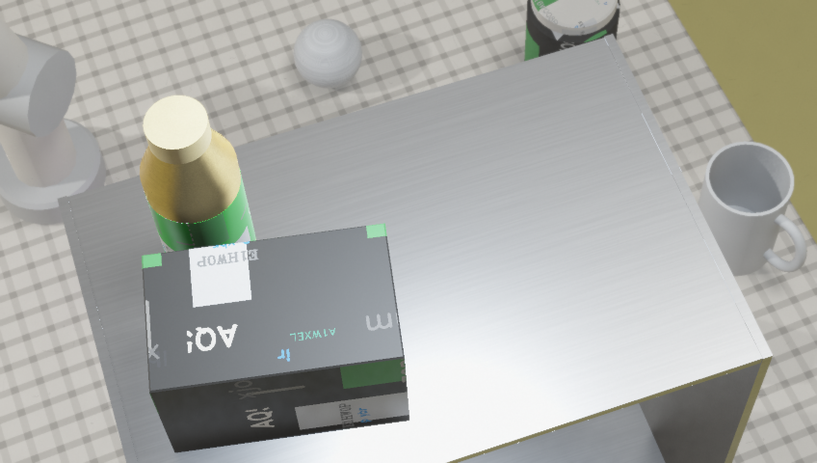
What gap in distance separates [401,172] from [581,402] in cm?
16.6

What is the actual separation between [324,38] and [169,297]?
2.600 feet

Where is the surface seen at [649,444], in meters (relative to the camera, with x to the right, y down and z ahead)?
(0.163, 0.144, 1.085)

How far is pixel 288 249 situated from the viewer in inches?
30.39

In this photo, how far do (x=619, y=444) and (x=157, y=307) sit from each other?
432 mm

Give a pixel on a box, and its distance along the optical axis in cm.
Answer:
(275, 338), 74.9 cm

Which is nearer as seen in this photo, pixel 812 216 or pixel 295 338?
pixel 295 338

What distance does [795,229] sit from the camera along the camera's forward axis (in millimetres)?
1373

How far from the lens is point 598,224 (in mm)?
859

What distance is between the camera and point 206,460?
2.623ft

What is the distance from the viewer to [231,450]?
802mm

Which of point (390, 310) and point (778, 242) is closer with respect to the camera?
point (390, 310)

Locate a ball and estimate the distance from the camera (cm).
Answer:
(328, 53), 152.1 cm

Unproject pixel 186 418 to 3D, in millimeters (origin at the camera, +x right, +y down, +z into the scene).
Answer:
(-106, 89, 767)

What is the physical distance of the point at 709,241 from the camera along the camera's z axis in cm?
85.1

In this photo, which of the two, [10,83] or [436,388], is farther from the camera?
[10,83]

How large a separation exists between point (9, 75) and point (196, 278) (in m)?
0.624

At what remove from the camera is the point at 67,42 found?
5.293 feet

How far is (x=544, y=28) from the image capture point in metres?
1.449
